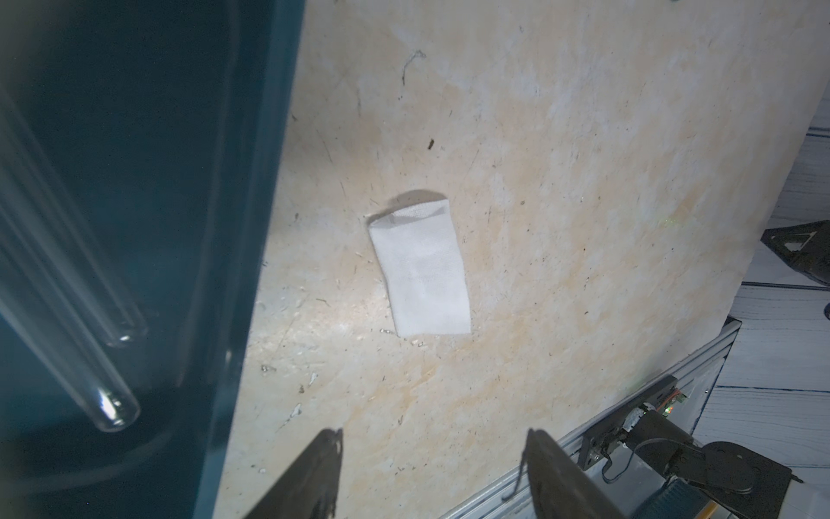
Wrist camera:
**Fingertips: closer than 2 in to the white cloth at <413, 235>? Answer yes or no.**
No

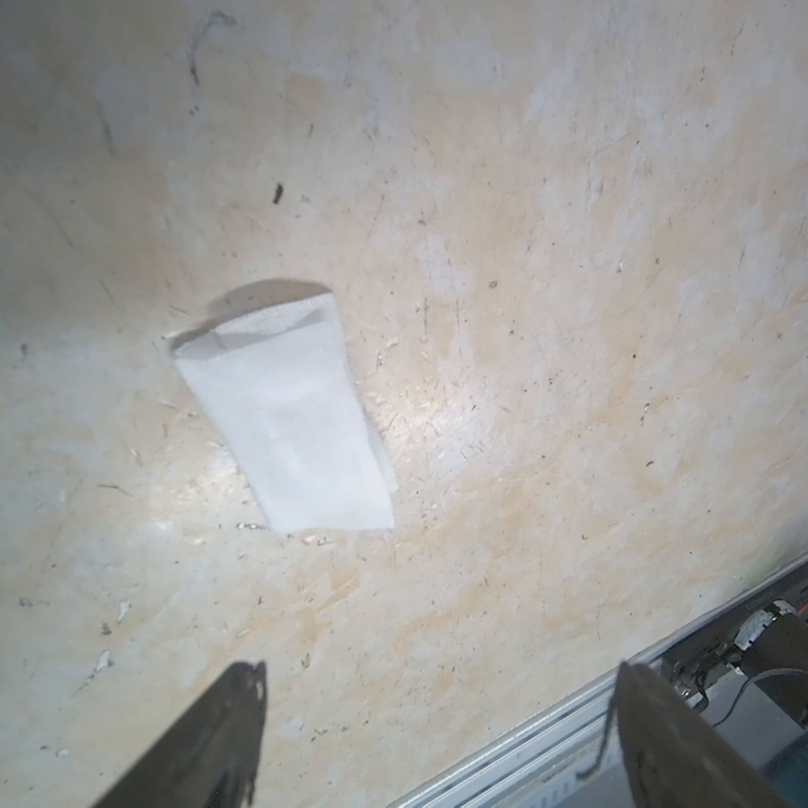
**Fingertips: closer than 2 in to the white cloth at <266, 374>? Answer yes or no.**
No

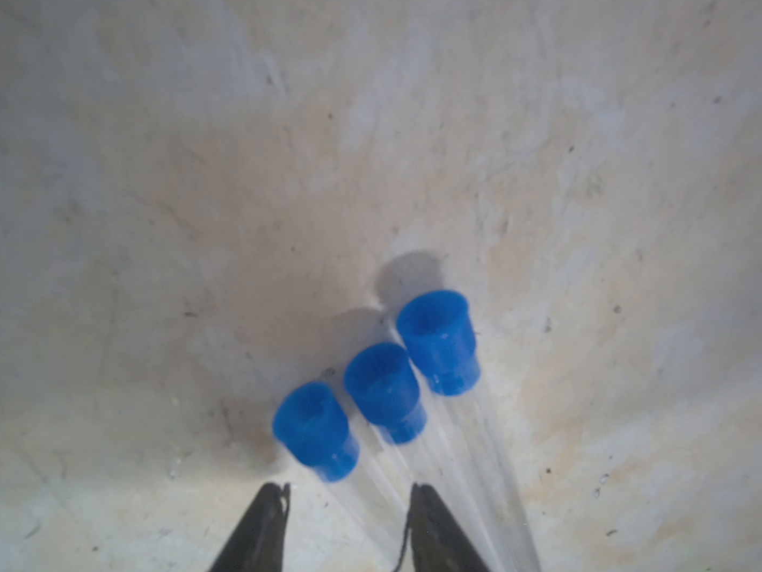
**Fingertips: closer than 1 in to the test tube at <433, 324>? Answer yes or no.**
No

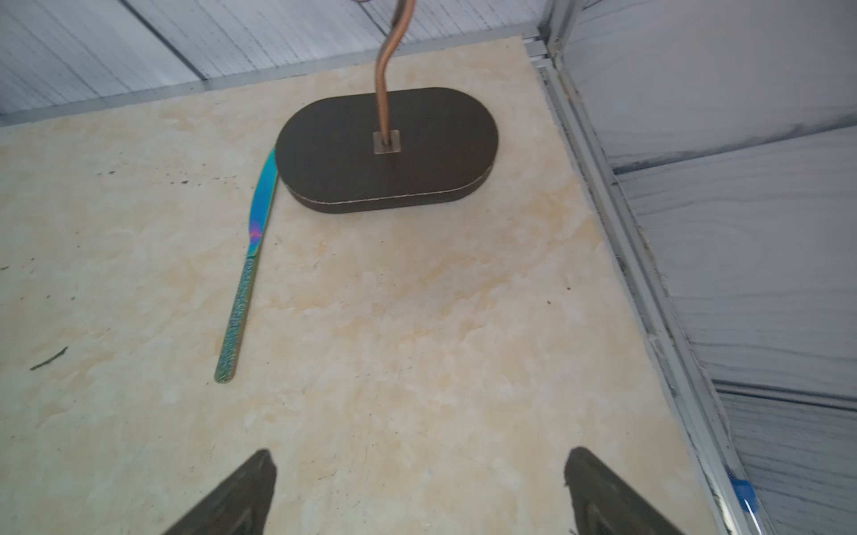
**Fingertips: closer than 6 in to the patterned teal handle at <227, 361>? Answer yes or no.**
No

